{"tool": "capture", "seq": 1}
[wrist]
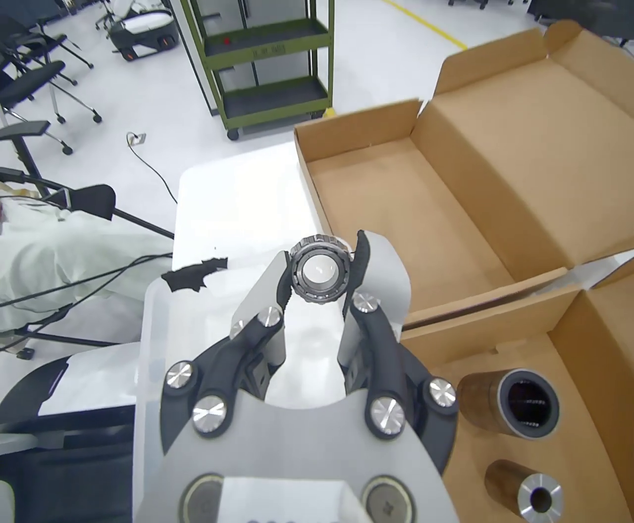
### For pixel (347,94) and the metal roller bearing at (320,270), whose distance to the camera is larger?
pixel (347,94)

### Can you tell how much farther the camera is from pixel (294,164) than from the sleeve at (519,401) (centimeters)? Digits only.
23.2

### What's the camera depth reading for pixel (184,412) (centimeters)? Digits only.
6.3

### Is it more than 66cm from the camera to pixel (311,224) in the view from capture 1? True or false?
false

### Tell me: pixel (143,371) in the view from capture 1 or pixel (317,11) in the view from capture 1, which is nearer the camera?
pixel (143,371) in the view from capture 1

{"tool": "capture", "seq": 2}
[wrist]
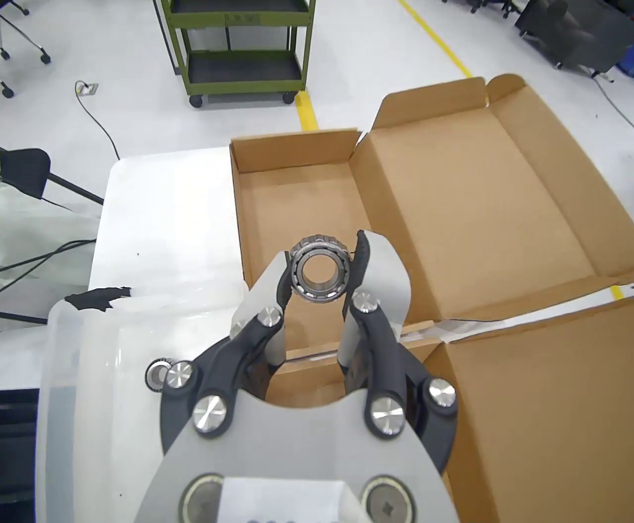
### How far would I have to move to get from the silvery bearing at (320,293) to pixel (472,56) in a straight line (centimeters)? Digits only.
261.0

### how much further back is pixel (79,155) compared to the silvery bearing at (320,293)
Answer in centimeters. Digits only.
95.3

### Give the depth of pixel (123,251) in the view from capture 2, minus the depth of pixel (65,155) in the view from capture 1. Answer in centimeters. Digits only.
-115.6

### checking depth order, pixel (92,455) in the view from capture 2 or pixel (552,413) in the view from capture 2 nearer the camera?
pixel (552,413) in the view from capture 2

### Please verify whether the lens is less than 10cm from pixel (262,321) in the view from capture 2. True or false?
true

